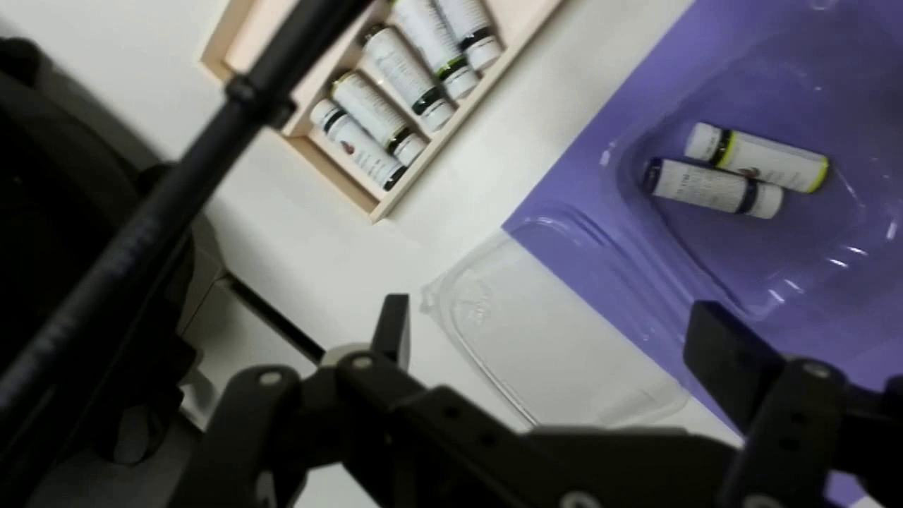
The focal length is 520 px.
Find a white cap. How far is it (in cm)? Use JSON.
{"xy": [703, 140], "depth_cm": 31.7}
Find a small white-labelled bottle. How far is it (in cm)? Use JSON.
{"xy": [707, 188], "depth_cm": 32.0}
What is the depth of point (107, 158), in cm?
41.0
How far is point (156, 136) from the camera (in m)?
0.431
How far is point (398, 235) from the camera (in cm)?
40.6
